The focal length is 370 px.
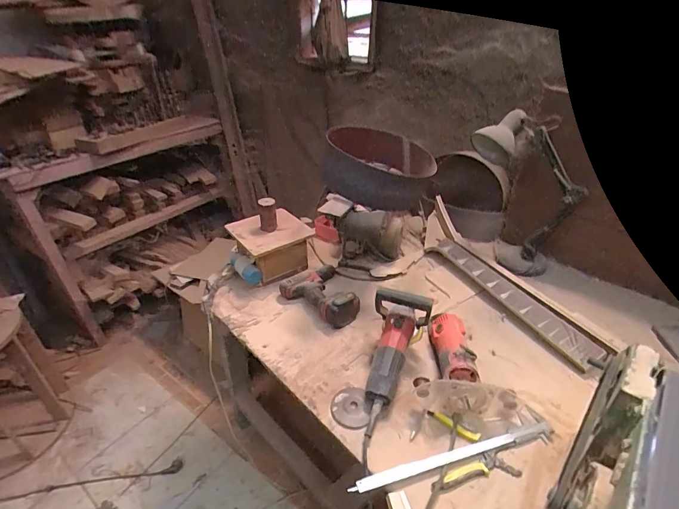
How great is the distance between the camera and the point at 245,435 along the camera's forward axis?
1410 mm

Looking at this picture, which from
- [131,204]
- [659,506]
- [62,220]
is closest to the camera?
[659,506]

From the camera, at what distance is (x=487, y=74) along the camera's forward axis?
1134 mm

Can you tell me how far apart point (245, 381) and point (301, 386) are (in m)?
0.82

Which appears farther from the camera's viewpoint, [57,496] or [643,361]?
[57,496]

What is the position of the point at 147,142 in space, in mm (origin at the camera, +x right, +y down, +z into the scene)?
(-817, -476, 1583)

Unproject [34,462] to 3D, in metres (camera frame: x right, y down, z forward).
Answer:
(-1.080, 0.738, 1.316)

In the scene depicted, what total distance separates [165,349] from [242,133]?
112.6 cm

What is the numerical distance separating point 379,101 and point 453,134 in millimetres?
286

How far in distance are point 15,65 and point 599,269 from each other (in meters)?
2.00

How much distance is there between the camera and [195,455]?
1350 mm

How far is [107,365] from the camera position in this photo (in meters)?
1.73

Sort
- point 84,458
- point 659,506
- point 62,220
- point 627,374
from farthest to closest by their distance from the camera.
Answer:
point 62,220 → point 84,458 → point 627,374 → point 659,506

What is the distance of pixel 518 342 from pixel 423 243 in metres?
0.45

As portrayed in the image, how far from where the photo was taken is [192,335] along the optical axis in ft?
6.12

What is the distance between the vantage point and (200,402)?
4.973 ft

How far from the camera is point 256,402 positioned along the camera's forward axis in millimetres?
1475

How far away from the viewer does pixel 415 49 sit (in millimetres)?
1217

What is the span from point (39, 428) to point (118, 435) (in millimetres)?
295

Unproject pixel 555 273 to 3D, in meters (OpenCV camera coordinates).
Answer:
(0.629, 0.057, 1.085)

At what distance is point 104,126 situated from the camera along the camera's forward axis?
5.110ft

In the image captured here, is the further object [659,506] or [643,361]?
[643,361]

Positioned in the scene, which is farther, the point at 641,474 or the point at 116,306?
the point at 116,306
